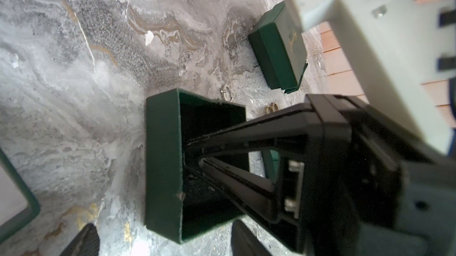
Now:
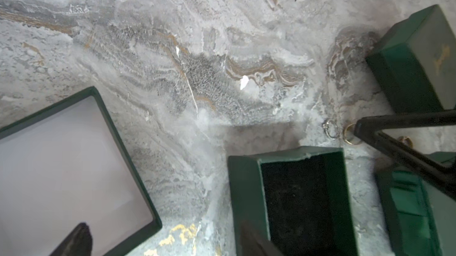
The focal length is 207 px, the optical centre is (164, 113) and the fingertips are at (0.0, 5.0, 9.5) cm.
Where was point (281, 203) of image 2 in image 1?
[191, 155]
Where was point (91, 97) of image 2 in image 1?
out of view
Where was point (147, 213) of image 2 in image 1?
[19, 199]
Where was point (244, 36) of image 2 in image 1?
out of view
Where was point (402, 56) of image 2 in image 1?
[271, 33]
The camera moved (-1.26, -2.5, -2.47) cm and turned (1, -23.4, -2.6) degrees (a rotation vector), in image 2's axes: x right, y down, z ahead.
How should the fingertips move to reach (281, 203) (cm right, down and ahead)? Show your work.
In image 1: (191, 155)
Lens distortion: small, but non-square pixels can throw off triangulation
Estimated depth ~ 14.8 cm
Right of the camera ~ 8.4 cm
Down from the camera ~ 6.0 cm
From the fingertips = (right, down, depth) - fingertips = (8.4, 6.0, 14.8) - (0.0, 5.0, 9.5) = (8.4, 1.0, 5.3) cm
Would the fingertips close on that exact spot? no
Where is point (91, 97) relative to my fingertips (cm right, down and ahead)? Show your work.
In image 1: out of view, so can't triangulate
Estimated depth ~ 13.1 cm
Right of the camera = (x - centre x) * depth / focal length = (91 - 164) * 13.1 / 207 = -4.6 cm
Down from the camera = (y - centre y) * depth / focal length = (97 - 113) * 13.1 / 207 = -1.0 cm
From the fingertips = (right, down, depth) - fingertips = (-4.6, -1.0, 13.1) - (0.0, 5.0, 9.5) = (-4.6, -6.0, 3.6) cm
Would the fingertips close on that exact spot? no
